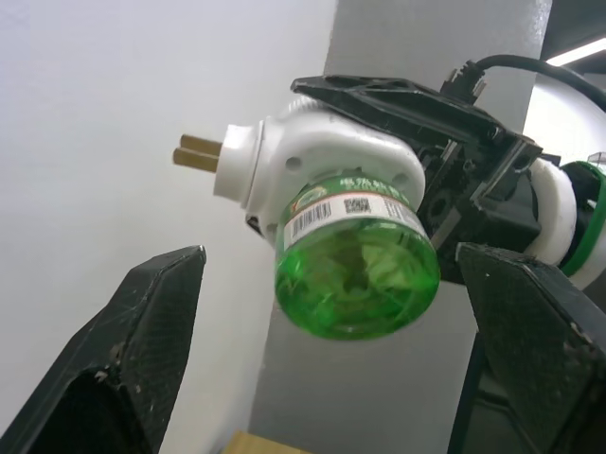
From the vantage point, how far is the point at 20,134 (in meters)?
0.199

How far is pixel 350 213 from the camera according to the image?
99 millimetres

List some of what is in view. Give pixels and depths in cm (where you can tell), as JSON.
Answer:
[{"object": "mosquito repellent heater", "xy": [322, 165], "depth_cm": 11.5}, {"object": "translucent green liquid bottle", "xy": [358, 270]}]

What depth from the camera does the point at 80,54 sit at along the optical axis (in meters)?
0.233

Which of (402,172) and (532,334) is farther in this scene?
(402,172)

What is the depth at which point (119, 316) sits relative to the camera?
0.215ft

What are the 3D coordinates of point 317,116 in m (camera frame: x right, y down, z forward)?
(0.005, -0.035, 0.118)

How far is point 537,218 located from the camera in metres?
0.151

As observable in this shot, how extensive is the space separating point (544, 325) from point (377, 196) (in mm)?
51

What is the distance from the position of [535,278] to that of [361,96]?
7.5 cm

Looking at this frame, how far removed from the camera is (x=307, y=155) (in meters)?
0.113

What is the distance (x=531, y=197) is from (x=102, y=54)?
27.2 cm

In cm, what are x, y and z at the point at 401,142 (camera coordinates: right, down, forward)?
(3.3, -2.8, 12.3)

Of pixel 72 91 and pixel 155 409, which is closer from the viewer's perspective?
pixel 155 409

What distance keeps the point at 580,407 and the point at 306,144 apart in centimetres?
8.7

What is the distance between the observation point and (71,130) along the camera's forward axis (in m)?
0.235

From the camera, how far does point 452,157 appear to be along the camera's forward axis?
0.448ft

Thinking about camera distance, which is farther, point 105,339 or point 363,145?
point 363,145
